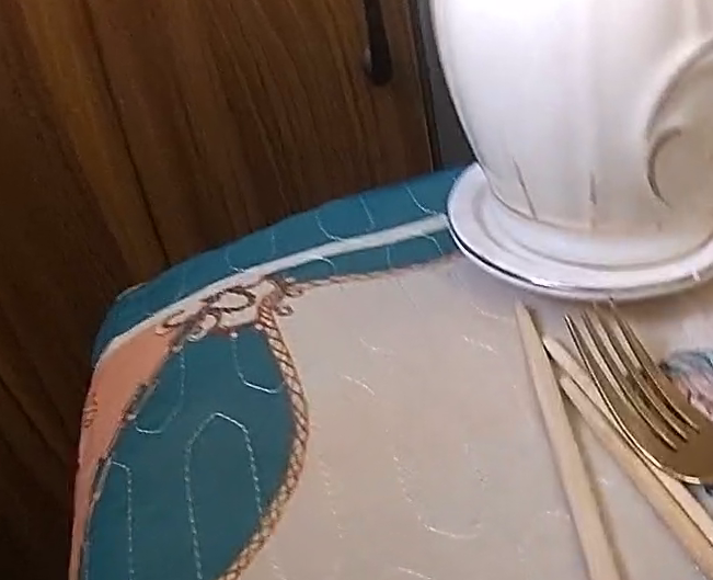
- does the spot at 574,315 exceed 0.1 meters in distance from the camera
Format: JSON
- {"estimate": true}
- Under 0.09 meters from the camera, the holder @ 646,38? Format: JSON
- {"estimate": false}
- Along the viewing direction, how far away is the spot at 25,391, in m? Round it. Format: JSON
- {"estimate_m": 0.43}
- Tell me how far into the scene the spot at 503,573 sits, measured from the camera. Answer in m. Round it. Format: JSON
- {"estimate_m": 0.14}
- Compute the depth of the spot at 3,423 in camera coordinates. Answer in m. Round it. Format: JSON
- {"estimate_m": 0.43}
- Estimate how far from the lens the spot at 119,459 is. Answer in m. Round it. Format: JSON
- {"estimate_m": 0.20}
- Which one is farther, camera-wise: the spot at 13,37 or the spot at 301,387? Format: JSON
- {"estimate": "spot at 13,37"}
- distance the holder @ 646,38 and the spot at 574,315
Answer in m. Round it. Format: JSON
- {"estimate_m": 0.09}
